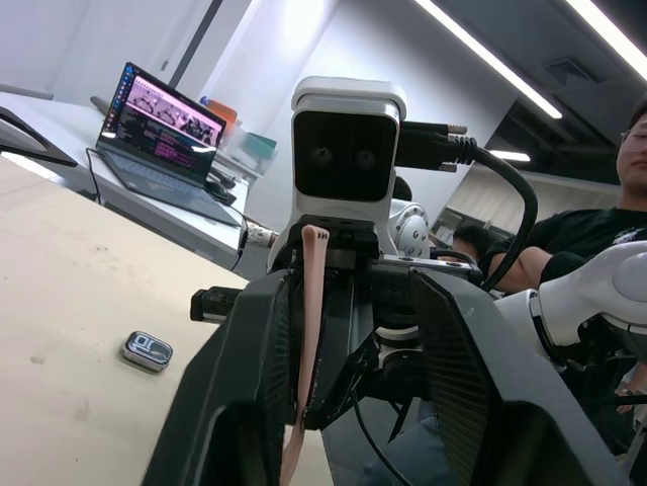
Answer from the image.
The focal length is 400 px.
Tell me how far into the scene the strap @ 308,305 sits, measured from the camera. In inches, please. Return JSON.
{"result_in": 4.1}

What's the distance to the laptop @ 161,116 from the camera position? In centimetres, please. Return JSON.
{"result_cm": 104.1}

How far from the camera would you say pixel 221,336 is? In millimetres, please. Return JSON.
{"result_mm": 69}

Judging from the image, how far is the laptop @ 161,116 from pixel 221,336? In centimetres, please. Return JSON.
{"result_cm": 111.0}

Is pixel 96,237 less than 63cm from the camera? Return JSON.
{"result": true}

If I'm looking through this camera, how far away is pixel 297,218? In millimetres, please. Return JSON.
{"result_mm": 188}

